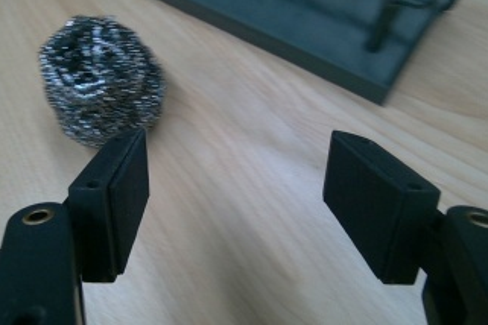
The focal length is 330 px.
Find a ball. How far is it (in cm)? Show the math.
Location: (101, 79)
Endpoints: (48, 96), (153, 56)
Size in pixels = sqrt((153 - 48)**2 + (96 - 56)**2) = 112 px
True size ~ 5.4 cm
Depth = focal length * true size / size in pixels = 330 * 5.4 / 112 = 15.9 cm
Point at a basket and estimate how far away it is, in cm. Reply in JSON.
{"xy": [313, 2], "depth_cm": 18.8}
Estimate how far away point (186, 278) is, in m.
0.137
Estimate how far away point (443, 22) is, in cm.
20.2
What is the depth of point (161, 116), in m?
0.183
